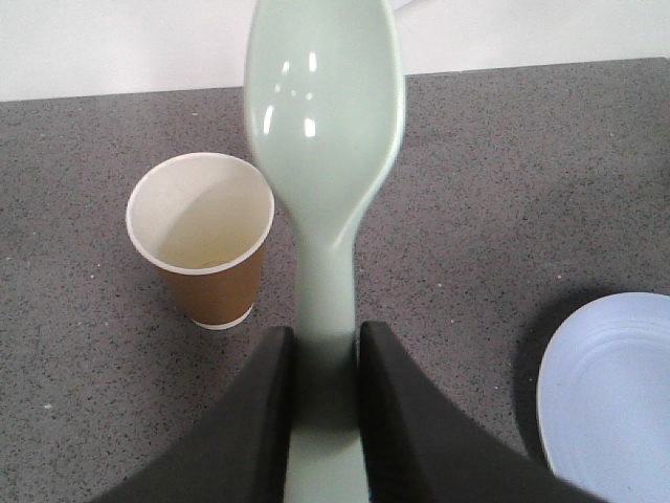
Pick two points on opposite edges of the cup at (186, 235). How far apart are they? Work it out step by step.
True size ≈ 8.1 cm
Edges: (127, 224), (263, 251)
Apparent size = sqrt((263 - 127)^2 + (251 - 224)^2) = 139 px
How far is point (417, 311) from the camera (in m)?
0.430
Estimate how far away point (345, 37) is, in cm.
11.7
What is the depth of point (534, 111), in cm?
57.3
